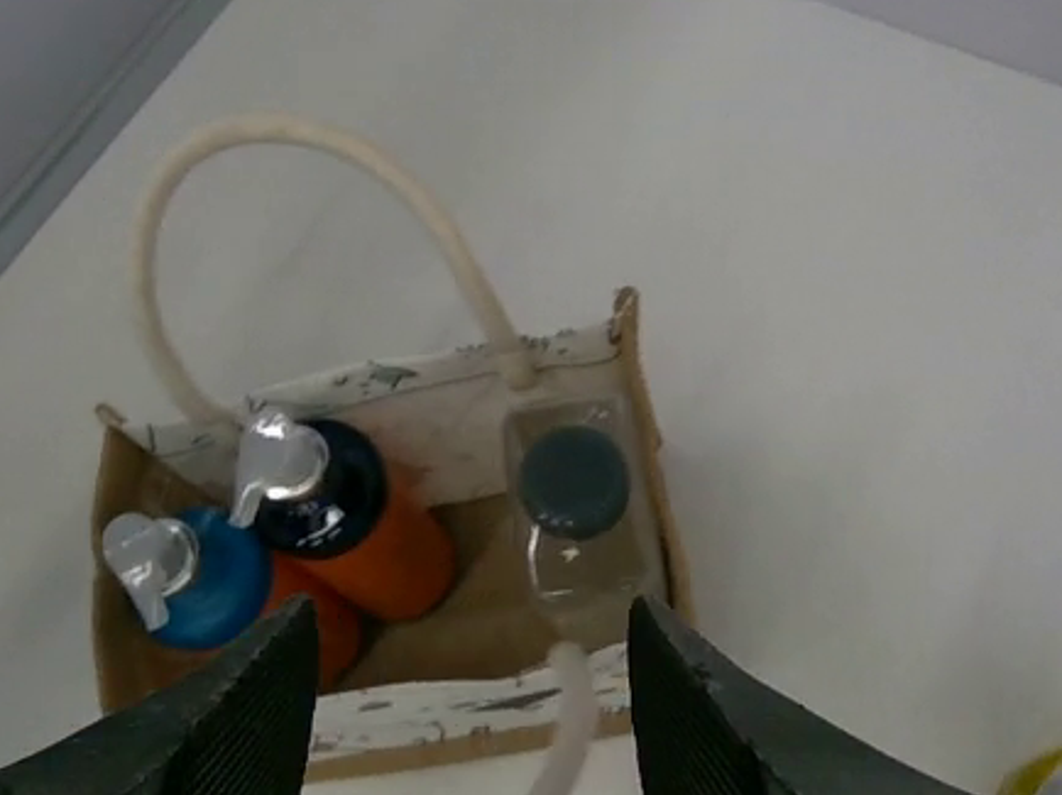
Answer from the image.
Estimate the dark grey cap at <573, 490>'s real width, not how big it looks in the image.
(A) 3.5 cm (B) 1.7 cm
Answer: A
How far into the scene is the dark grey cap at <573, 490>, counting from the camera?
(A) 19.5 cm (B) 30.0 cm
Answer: B
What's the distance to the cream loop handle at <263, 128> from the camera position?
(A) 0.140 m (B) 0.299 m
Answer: B
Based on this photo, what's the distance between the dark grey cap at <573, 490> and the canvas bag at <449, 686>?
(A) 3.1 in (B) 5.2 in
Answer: A
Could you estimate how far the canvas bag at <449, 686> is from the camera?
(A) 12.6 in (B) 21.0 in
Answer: A
